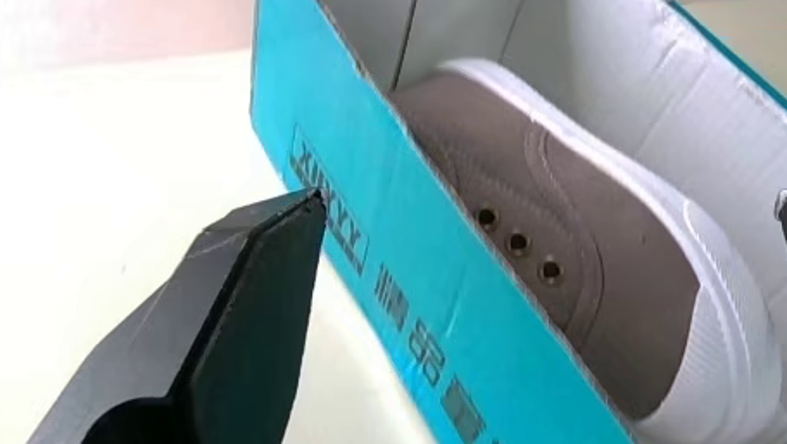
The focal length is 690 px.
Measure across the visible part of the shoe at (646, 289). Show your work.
True size ≈ 14.3 cm
Endpoints: (471, 59), (756, 434)
Apparent size = √((756 - 471)² + (434 - 59)²) = 471 px
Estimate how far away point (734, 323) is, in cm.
17.2
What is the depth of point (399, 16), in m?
0.24
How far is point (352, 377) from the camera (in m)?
0.20
